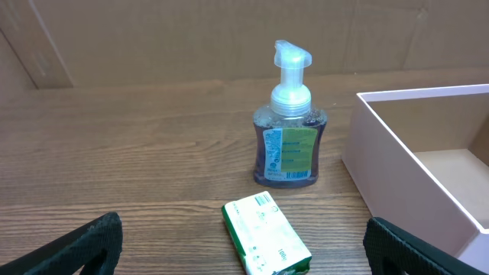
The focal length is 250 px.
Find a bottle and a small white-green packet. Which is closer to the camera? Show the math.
Bottle: pixel (289, 121), depth ≈ 25.4 cm
Small white-green packet: pixel (273, 253), depth ≈ 21.7 cm
Compare the depths: 21.7 < 25.4
Closer: small white-green packet
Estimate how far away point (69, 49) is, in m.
0.54
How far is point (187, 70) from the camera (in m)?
0.58
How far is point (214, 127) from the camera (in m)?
0.43
